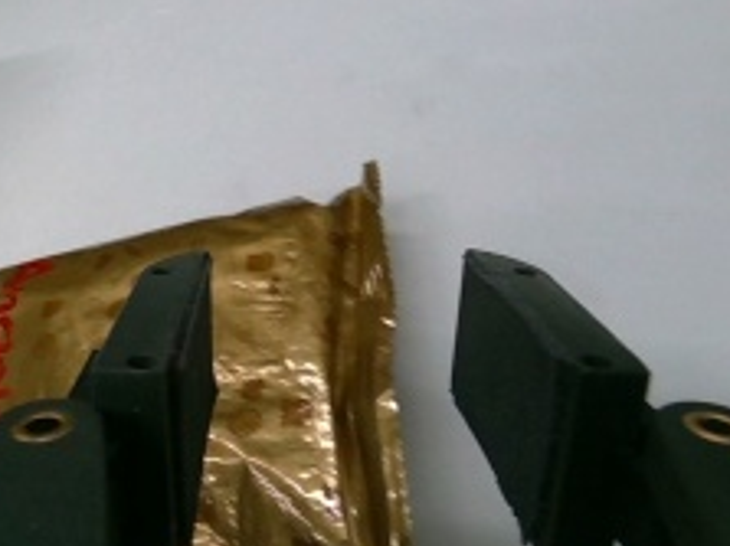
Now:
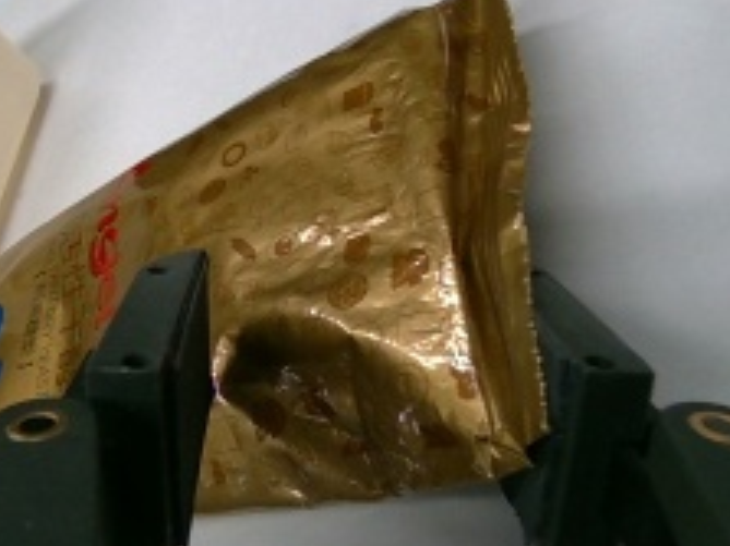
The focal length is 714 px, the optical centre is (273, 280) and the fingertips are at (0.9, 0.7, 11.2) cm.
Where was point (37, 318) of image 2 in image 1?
out of view
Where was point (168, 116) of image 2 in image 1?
[50, 212]
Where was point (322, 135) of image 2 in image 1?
[226, 286]
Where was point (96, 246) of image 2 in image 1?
out of view
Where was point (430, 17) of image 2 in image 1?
[322, 214]
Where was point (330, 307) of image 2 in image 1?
[229, 433]
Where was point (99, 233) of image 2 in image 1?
out of view
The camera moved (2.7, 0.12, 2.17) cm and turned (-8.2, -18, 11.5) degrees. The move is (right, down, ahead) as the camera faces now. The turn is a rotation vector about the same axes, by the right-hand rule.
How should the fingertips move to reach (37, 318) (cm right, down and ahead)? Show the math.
Match in image 1: out of view, so can't triangulate
Estimated depth ≈ 16.1 cm
Right of the camera = (x - centre x) * depth / focal length = (37 - 273) * 16.1 / 714 = -5.3 cm
Down from the camera = (y - centre y) * depth / focal length = (318 - 280) * 16.1 / 714 = 0.9 cm
Offset = (right, down, depth) - fingertips = (-5.3, 0.9, 16.1) - (0.9, 0.7, 11.2) = (-6.2, 0.2, 4.9) cm
Would closing now pinch that exact spot? no
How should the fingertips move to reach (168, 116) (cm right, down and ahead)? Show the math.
Match in image 1: (50, 212)
Lens distortion: small
Corrected for the turn = (50, 212) rotated by (8.2, 18, -11.5) degrees = (259, 135)
Parallax in x = 259 - 168 = 91 px
Pixels from centre = 259 - 273 = -14 px
Depth = (focal length * move right - pixels from centre * move ahead) / parallax = (714 * 2.7 - (-14) * 2.17) / 91 = (1927.8 - (-30.38)) / 91 = 1958.18 / 91 = 21.5 cm
Right of the camera = (x - centre x) * depth / focal length = (168 - 273) * 21.5 / 714 = -3.2 cm
Down from the camera = (y - centre y) * depth / focal length = (116 - 280) * 21.5 / 714 = -4.9 cm
Offset = (right, down, depth) - fingertips = (-3.2, -4.9, 21.5) - (0.9, 0.7, 11.2) = (-4.1, -5.6, 10.3) cm
Would closing now pinch that exact spot? no
